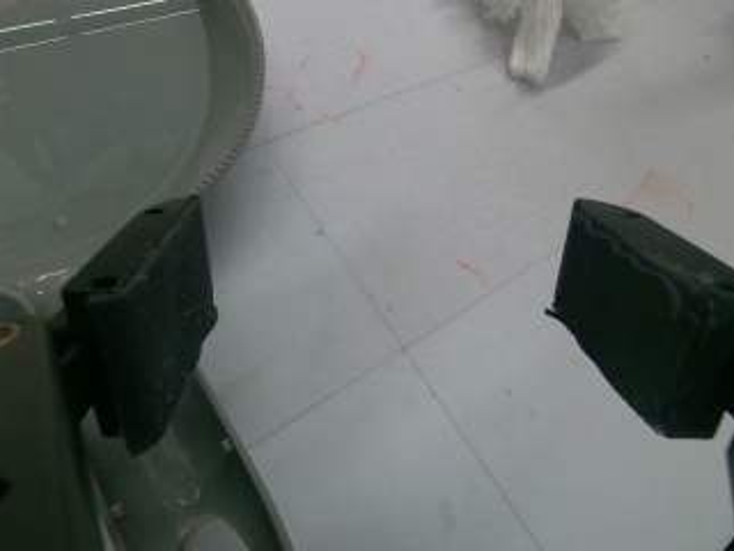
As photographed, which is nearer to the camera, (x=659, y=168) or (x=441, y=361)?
(x=441, y=361)

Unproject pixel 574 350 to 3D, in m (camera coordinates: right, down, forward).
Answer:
(0.074, 0.027, 0.178)

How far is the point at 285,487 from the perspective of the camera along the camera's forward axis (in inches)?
5.39

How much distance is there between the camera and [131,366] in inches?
2.91

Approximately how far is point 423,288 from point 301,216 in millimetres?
50

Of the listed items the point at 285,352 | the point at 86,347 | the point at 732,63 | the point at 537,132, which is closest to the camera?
the point at 86,347

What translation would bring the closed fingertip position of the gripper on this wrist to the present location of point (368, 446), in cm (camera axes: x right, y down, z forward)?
(-0.2, 5.5, 4.0)

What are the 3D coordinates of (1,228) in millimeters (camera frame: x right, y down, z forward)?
(-112, -14, 149)

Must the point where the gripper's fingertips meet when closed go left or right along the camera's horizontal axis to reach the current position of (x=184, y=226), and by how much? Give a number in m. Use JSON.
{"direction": "left", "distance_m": 0.036}

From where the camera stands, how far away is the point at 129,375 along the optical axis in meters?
0.07

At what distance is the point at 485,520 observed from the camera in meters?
0.15

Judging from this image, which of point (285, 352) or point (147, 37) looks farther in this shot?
point (147, 37)

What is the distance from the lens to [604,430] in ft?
0.55

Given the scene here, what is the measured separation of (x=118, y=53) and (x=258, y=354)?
13.0 cm

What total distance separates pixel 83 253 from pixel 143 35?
0.320 feet

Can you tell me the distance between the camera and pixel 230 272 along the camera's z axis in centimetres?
16.1

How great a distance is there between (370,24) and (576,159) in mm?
111

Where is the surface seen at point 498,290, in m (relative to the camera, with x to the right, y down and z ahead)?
(0.048, 0.005, 0.182)

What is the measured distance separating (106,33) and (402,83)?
0.393ft

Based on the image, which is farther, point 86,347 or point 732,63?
point 732,63

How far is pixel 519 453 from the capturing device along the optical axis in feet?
0.52

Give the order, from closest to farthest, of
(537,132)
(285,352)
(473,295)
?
(285,352) → (473,295) → (537,132)

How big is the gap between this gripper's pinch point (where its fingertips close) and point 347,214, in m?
0.07

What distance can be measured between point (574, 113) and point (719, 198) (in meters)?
0.08

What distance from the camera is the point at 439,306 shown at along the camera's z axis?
0.17m

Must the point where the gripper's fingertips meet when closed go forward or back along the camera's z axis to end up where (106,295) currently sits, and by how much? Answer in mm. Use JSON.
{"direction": "back", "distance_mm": 37}

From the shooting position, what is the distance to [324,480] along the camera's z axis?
140 millimetres
